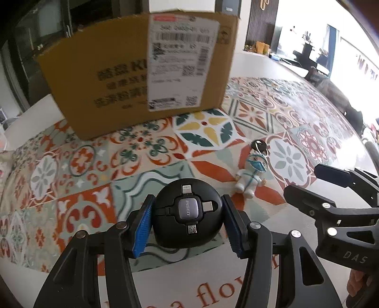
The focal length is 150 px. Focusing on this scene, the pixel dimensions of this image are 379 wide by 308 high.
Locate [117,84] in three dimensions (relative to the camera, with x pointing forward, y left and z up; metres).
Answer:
(0.136, 0.080, 0.087)

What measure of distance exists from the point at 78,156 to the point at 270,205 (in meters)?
0.26

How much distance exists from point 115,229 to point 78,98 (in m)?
0.15

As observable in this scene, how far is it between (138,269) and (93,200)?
90 mm

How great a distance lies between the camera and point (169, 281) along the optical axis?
0.319 ft

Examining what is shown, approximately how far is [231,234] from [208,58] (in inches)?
7.20

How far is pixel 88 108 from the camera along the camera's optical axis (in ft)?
0.46

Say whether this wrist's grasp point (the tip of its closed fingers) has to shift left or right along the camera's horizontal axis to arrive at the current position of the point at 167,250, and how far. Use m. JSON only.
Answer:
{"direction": "left", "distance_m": 0.019}

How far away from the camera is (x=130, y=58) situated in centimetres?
11.5

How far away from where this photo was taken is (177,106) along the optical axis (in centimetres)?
19.7

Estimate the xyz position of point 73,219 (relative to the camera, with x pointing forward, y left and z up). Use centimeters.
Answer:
(12.1, 13.5, -6.8)

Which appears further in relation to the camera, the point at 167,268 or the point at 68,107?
the point at 68,107

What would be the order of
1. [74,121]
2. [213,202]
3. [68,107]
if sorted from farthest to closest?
[74,121] → [68,107] → [213,202]

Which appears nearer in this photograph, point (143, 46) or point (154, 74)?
point (143, 46)

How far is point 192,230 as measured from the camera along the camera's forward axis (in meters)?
0.09

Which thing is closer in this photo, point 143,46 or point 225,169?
point 143,46

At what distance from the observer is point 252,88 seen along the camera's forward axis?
0.28 meters

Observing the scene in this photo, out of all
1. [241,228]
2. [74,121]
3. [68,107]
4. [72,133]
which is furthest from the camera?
[72,133]

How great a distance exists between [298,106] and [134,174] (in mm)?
384

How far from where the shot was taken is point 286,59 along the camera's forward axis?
205.2 centimetres

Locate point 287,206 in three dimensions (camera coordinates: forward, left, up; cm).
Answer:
(13.7, -11.8, -5.3)

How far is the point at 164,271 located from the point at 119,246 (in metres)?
0.07

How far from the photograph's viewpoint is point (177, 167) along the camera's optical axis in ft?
0.54

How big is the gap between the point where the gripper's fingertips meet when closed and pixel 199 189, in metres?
0.03

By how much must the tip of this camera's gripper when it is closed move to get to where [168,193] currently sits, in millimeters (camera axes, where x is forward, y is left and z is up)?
(-25, 14, 11)

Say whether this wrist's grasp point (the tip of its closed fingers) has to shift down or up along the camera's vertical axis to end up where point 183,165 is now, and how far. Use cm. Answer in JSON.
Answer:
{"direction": "up", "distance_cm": 3.0}

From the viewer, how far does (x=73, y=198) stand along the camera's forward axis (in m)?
0.14
